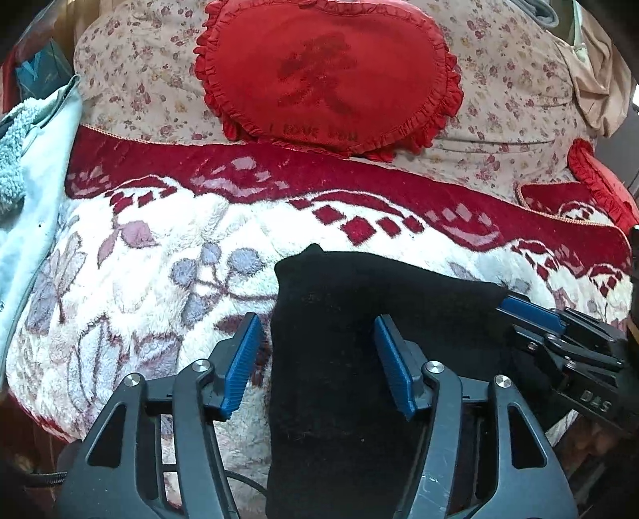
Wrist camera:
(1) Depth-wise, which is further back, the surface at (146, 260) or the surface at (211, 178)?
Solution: surface at (211, 178)
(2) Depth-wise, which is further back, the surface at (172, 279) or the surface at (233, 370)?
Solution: surface at (172, 279)
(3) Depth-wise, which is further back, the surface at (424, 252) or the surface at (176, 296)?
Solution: surface at (424, 252)
